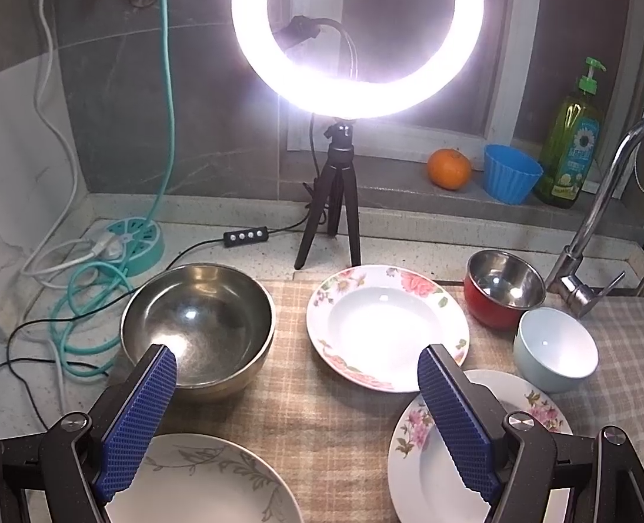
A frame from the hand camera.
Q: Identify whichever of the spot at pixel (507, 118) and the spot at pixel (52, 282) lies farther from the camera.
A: The spot at pixel (507, 118)
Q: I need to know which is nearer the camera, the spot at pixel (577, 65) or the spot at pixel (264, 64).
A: The spot at pixel (264, 64)
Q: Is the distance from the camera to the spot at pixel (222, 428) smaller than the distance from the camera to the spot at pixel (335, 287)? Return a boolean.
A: True
